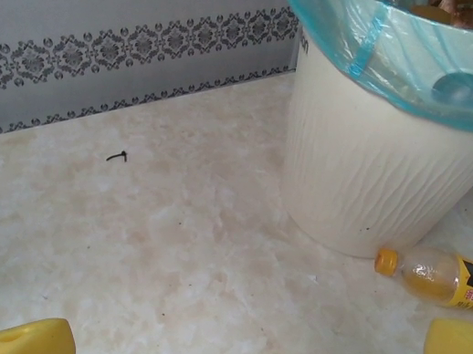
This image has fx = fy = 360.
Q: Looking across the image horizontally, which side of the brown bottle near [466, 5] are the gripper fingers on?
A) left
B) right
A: A
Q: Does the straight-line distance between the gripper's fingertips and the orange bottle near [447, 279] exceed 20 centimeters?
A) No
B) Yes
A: B
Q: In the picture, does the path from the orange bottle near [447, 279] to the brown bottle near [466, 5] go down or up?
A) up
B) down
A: A
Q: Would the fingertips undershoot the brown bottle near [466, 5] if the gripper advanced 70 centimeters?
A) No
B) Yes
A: A
